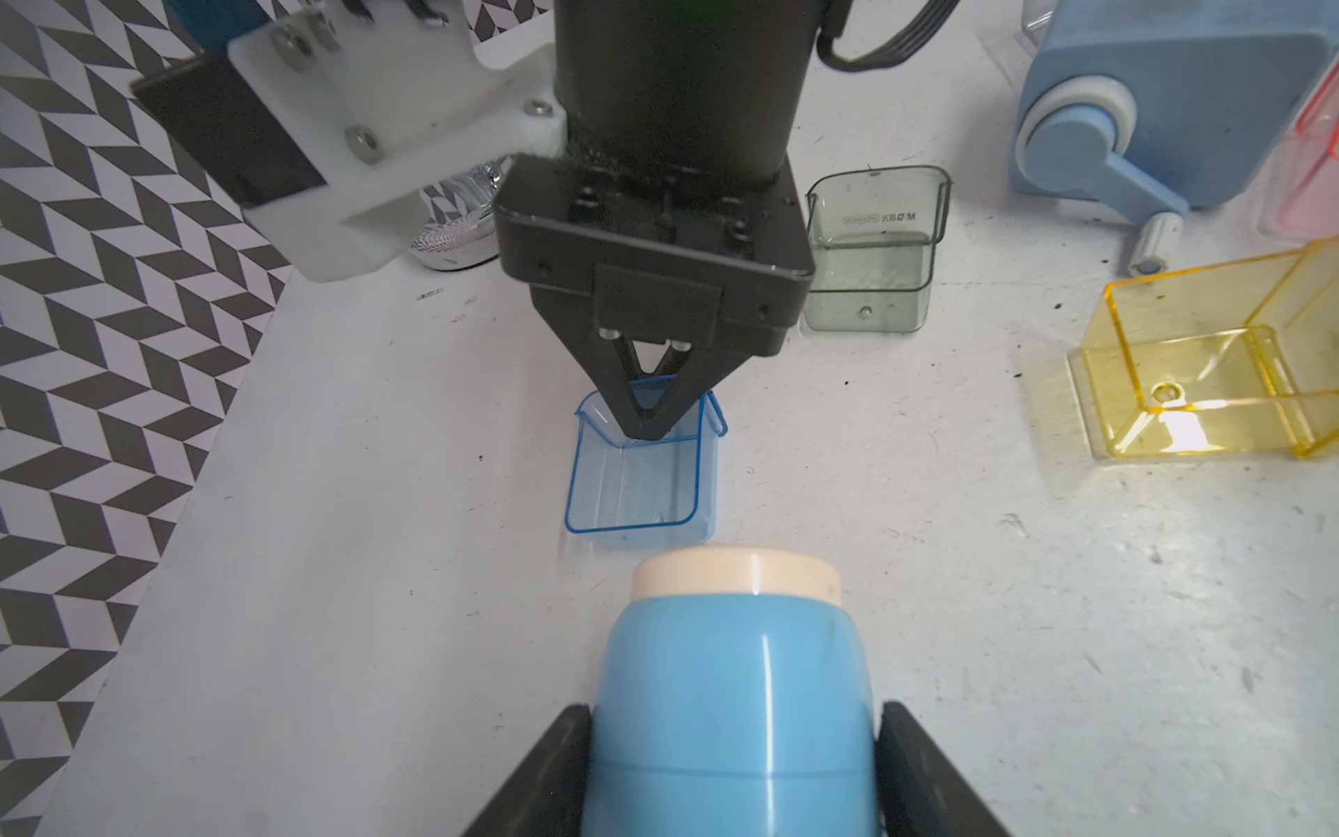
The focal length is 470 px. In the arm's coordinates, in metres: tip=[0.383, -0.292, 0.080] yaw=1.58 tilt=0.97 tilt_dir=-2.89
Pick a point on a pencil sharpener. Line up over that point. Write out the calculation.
Pencil sharpener: at (1172, 84)
Where the gripper would land: (708, 712)
Error right in the picture: about 0.147 m
Error up in the picture: about 0.165 m
Picture right, in the arm's axes = (cos(yaw), sin(yaw)) = (cos(1.58), sin(1.58)) = (-0.009, 1.000)
Picture up, in the arm's axes = (-sin(yaw), cos(yaw)) = (-1.000, -0.009)
Move = error right * picture right + error up * picture up = 0.147 * (-0.009, 1.000) + 0.165 * (-1.000, -0.009) = (-0.166, 0.146) m
Target = tip + move = (0.383, -0.292) + (-0.166, 0.146) = (0.217, -0.146) m
Length of the move = sqrt((-0.166)^2 + 0.146^2) = 0.221 m
Lined up before moving (within 0.02 m)? 0.221 >= 0.02, so no
